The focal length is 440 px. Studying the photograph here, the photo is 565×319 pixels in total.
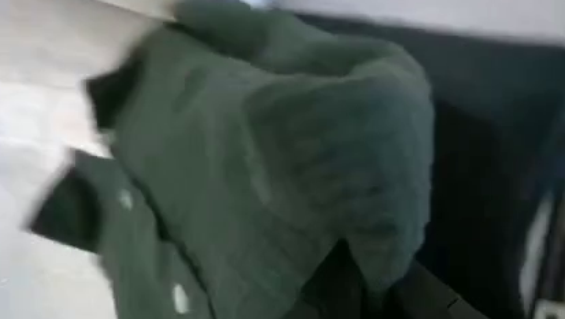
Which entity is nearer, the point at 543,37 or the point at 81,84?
the point at 543,37

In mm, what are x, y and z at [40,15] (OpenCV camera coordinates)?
(-271, -160, 527)

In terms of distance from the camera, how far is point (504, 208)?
0.923 ft

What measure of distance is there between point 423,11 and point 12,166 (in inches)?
17.84

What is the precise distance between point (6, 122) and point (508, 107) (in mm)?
510

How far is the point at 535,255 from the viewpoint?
1.048 ft

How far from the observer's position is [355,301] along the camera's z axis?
0.235 feet

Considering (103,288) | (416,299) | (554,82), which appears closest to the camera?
(416,299)

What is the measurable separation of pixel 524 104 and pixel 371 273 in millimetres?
261

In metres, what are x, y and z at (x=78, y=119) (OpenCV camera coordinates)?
(-0.213, -0.041, 0.486)

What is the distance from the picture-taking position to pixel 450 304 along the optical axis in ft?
0.225

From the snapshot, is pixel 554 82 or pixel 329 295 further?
pixel 554 82

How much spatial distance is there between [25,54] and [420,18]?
1.414 feet

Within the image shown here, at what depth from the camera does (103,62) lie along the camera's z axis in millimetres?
488

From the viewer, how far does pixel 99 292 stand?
44.3 cm

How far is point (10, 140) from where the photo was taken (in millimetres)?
510

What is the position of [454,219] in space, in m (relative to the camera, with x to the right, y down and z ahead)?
(0.117, 0.041, 0.292)

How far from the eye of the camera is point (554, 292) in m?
0.310

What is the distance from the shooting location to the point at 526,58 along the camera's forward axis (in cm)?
30.9

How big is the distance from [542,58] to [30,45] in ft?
1.697

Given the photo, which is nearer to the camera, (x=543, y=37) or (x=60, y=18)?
(x=543, y=37)

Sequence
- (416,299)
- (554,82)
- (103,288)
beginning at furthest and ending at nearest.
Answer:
(103,288) → (554,82) → (416,299)

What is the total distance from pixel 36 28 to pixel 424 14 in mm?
424
